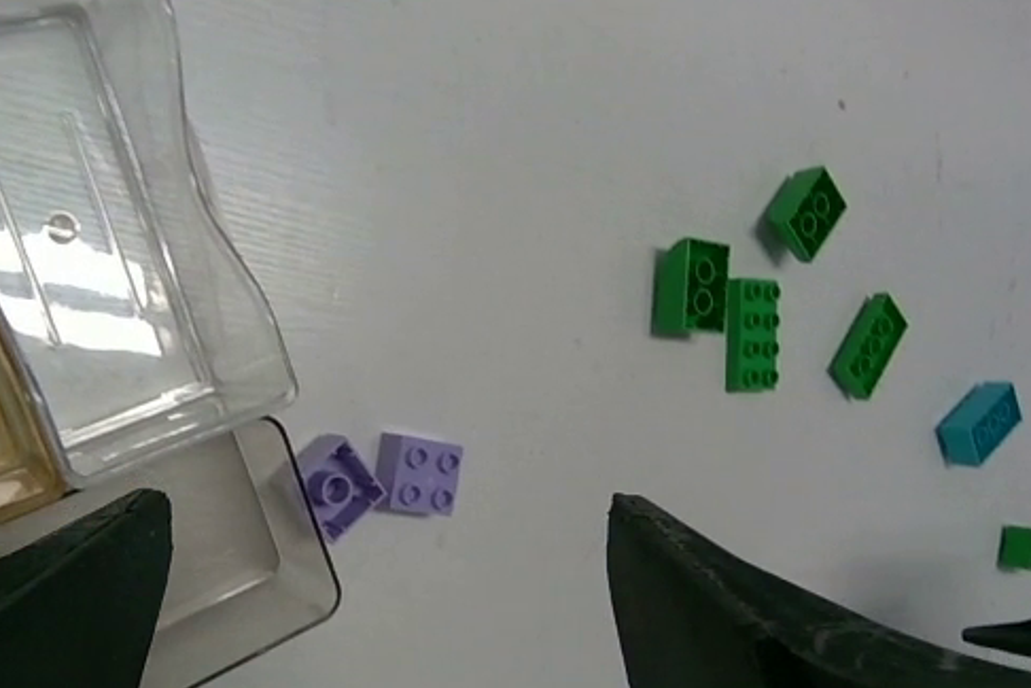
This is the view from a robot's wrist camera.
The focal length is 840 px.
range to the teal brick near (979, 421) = 568 mm
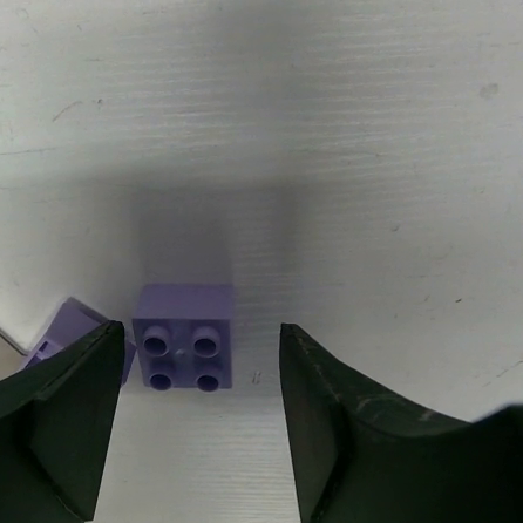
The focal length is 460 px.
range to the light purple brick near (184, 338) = 149 mm
